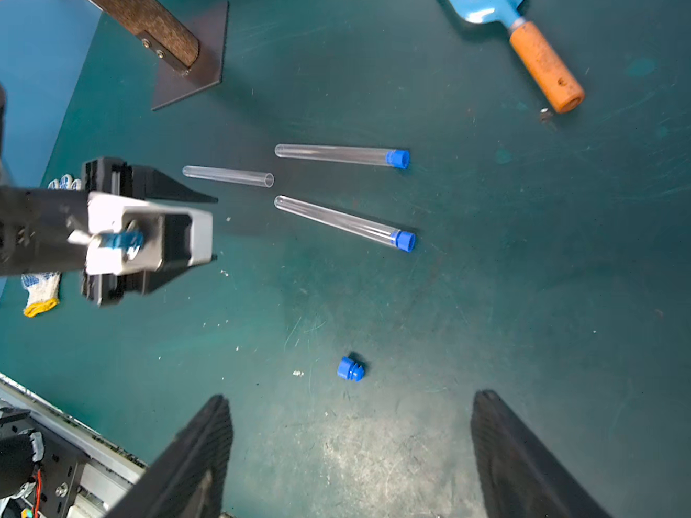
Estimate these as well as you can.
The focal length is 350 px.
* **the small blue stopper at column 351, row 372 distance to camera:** 30 centimeters
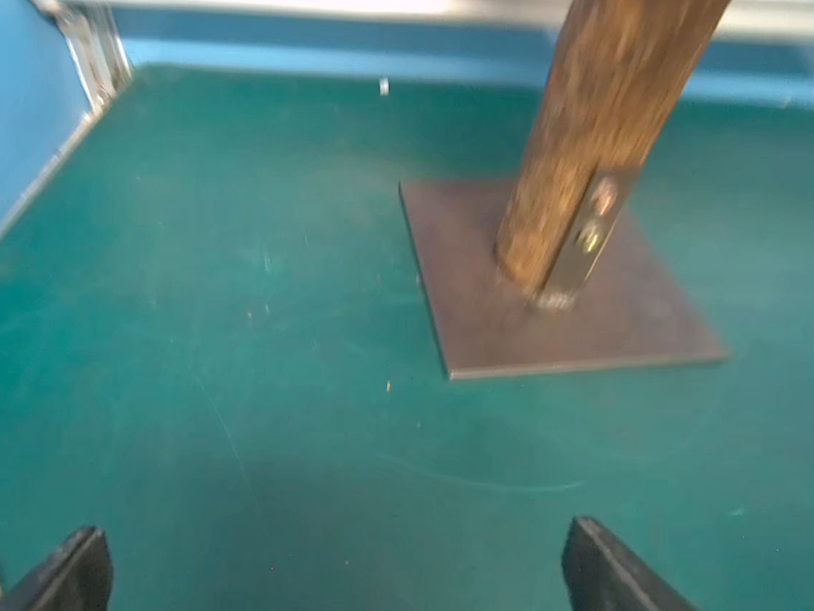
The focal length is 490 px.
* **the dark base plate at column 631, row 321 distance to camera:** 25 centimeters
